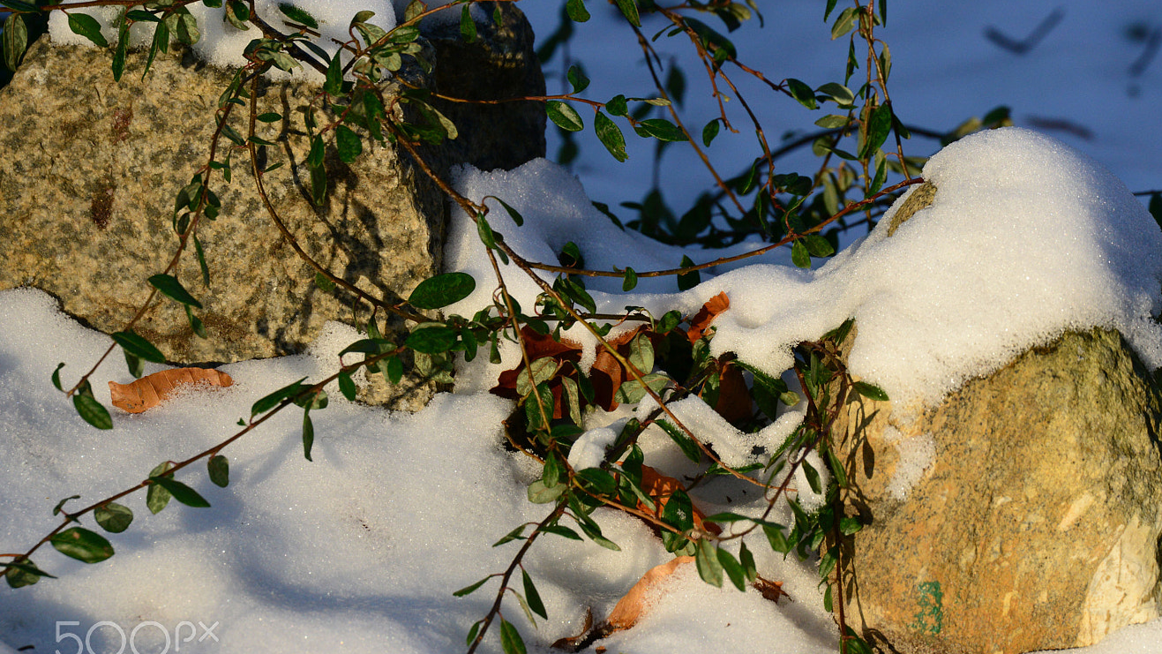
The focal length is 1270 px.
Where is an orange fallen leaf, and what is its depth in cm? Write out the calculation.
Position in the image: (162, 387)
Edges: (113, 398), (229, 375)
Apparent span = √((229 − 113)² + (398 − 375)²) = 118 px
True span ≈ 5.1 cm
Distance = focal length × true span ÷ apparent span = 1270 × 5.1 ÷ 118 = 54.9 cm
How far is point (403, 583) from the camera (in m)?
0.50
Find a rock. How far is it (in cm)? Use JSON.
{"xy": [1037, 499], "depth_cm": 48.0}
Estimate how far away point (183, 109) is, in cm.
56.1
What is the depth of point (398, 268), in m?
0.56
